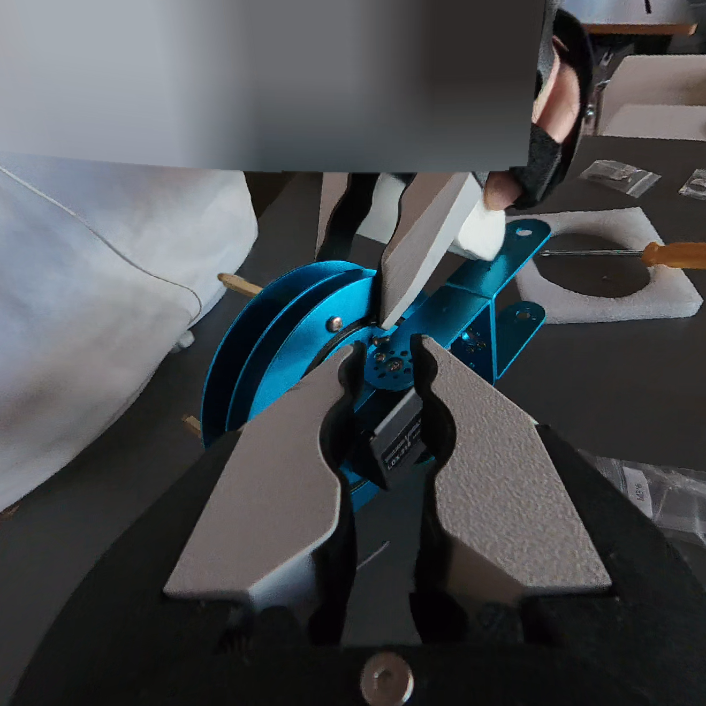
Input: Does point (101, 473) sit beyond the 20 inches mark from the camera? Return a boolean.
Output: false
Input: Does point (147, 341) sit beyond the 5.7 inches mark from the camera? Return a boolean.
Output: true
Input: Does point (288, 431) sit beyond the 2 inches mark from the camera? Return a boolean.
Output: true
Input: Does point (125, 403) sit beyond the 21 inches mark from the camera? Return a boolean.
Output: false
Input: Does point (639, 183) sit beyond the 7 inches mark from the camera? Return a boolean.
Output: true
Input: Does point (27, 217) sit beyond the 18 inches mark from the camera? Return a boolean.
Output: false
